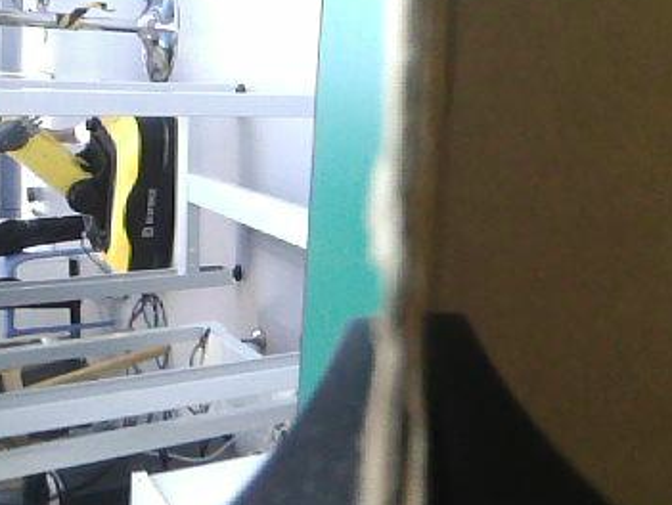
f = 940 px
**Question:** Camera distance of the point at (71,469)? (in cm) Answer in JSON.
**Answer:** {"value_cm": 245}

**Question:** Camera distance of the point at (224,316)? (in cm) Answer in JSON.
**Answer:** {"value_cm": 352}

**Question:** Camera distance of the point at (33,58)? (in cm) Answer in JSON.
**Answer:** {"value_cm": 543}

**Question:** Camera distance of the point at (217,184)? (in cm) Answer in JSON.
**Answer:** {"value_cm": 334}

